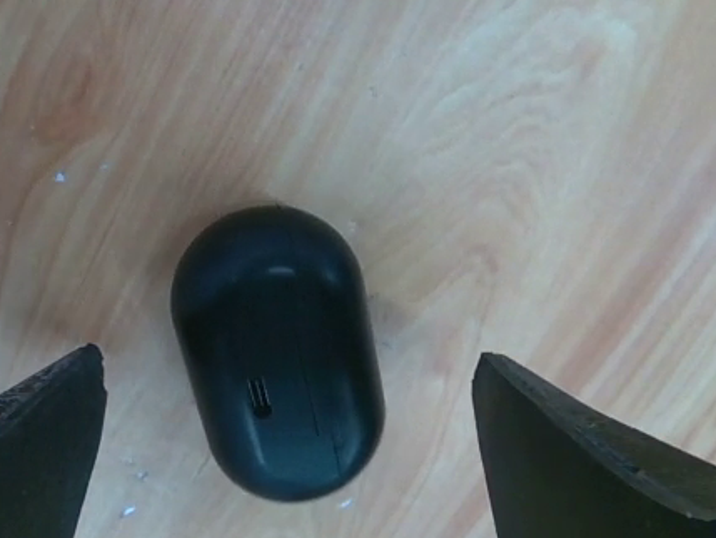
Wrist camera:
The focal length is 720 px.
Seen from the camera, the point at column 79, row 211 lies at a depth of 0.14 metres.
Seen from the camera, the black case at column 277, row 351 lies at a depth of 0.14 metres.
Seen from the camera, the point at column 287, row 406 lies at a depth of 0.14 metres.
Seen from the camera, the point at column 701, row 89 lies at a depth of 0.17 metres.
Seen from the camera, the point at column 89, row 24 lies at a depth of 0.13 metres.
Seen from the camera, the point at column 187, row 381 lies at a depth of 0.16 metres.
